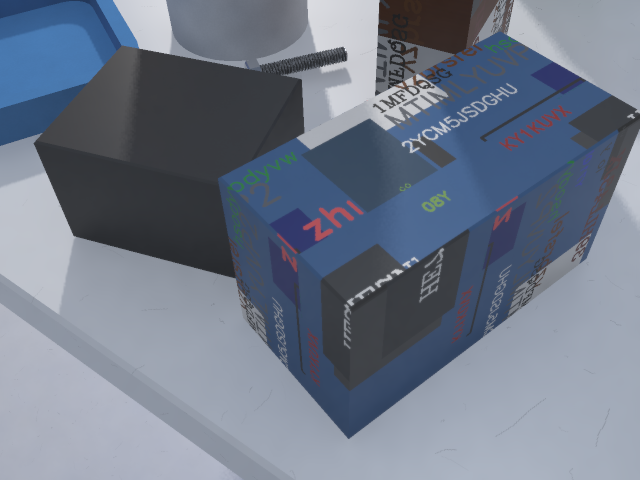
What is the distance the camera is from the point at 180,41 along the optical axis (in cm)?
37.8

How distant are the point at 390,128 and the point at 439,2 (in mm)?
94

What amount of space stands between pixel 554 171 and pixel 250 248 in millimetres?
93

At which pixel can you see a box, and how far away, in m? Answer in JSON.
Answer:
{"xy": [164, 151], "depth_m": 0.246}

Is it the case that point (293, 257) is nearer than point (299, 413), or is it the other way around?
point (293, 257)

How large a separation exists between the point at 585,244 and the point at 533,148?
69 millimetres

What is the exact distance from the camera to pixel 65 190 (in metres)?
0.27

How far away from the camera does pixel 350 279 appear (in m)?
0.18

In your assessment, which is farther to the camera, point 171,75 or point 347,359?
point 171,75

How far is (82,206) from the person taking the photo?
27.1 cm

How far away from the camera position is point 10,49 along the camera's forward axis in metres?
0.38

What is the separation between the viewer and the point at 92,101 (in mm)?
266

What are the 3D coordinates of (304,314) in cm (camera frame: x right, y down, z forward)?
(-0.4, 2.2, 20.4)

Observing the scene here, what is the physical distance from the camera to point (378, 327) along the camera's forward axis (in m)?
0.19

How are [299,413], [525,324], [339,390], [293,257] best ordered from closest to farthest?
1. [293,257]
2. [339,390]
3. [299,413]
4. [525,324]

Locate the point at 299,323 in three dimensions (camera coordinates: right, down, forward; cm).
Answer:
(-0.6, 2.5, 21.2)

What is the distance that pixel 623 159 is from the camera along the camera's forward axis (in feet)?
0.77

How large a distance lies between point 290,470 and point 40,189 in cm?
17.1
